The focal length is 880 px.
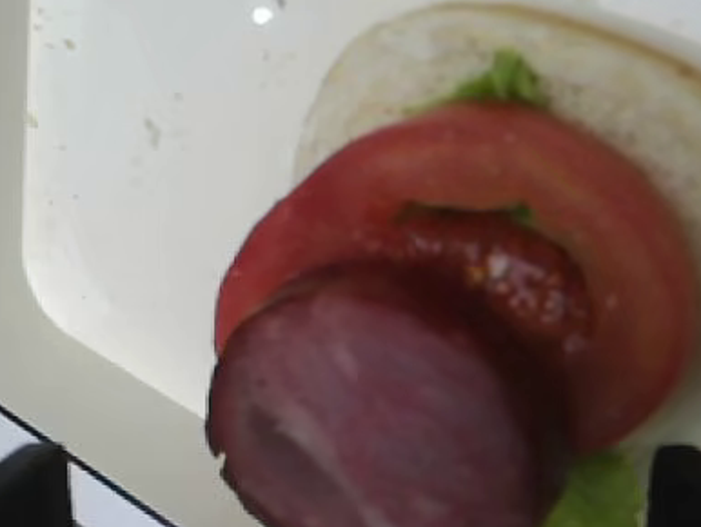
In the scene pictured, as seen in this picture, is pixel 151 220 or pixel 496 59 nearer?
pixel 496 59

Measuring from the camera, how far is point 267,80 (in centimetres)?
17.4

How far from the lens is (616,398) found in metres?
0.127

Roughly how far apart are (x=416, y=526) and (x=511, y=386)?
0.030 meters

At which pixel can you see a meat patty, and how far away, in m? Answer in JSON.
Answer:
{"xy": [376, 438], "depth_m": 0.135}

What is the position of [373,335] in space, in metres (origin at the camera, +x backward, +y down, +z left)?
(-0.129, 0.010, -0.003)

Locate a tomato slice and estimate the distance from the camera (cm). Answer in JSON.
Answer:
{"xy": [605, 251], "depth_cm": 12.1}

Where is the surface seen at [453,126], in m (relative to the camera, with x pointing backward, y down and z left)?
(-0.129, -0.020, -0.015)

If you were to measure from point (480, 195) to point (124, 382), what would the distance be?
131 mm

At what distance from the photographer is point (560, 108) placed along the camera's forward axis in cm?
13.1

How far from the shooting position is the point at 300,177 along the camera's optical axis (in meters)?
0.167

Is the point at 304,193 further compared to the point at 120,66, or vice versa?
the point at 120,66

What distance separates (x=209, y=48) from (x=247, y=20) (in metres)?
0.012

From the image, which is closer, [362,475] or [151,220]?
[362,475]

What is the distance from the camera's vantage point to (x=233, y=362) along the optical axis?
146mm

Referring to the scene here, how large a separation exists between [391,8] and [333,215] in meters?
0.040

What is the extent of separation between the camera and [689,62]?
13.1cm

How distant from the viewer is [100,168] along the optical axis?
208 mm

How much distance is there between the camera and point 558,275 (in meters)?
0.127
